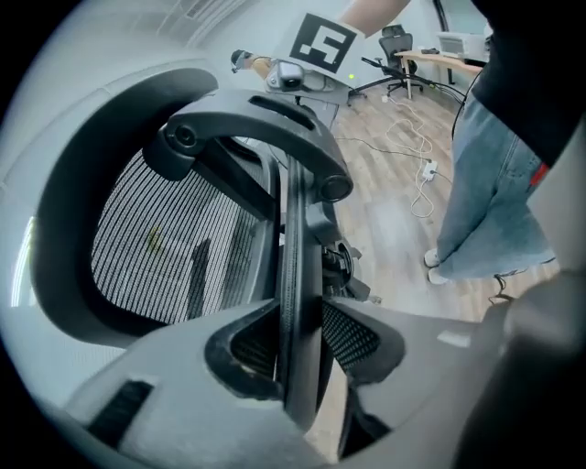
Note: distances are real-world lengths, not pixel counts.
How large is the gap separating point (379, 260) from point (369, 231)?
242 mm

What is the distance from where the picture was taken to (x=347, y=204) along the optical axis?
47.26 inches

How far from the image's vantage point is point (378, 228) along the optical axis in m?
0.967

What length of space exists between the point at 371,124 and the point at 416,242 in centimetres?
164.8

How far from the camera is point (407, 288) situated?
709 millimetres

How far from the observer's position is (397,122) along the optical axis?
1.191 metres

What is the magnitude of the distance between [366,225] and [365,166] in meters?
0.669

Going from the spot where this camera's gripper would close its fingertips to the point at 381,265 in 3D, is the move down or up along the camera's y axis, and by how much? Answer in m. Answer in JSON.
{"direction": "down", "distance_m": 0.171}

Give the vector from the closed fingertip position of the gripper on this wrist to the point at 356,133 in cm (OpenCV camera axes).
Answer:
(79.0, -136.5, 138.5)

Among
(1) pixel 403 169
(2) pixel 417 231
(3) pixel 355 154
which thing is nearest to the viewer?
(2) pixel 417 231

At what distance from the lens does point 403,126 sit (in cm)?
112.3

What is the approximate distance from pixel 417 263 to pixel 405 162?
92.1cm

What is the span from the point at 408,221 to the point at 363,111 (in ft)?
6.494

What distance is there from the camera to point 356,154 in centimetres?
136.1

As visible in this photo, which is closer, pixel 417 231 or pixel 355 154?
pixel 417 231

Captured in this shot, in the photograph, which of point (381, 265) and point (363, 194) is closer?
point (381, 265)

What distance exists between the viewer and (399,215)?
90.2 centimetres

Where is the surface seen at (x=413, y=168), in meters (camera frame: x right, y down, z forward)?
(1.044, -0.579, 0.940)

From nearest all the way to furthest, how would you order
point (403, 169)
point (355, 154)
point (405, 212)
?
point (405, 212) < point (403, 169) < point (355, 154)

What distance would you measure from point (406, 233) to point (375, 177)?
0.603 meters

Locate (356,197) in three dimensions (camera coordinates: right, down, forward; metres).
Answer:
(0.553, -0.326, 1.175)

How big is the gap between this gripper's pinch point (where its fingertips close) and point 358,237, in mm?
1045

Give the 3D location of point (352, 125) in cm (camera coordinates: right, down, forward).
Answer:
(81.1, -156.0, 161.1)

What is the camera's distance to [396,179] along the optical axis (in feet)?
3.283

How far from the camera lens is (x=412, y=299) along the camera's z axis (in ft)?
2.181

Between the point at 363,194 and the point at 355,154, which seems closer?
the point at 363,194
